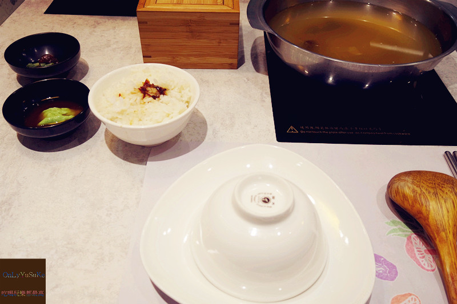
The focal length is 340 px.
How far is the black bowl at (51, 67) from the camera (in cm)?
50.5
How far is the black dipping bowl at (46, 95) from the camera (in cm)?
42.4
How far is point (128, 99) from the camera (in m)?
0.39
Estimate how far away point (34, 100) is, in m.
0.41
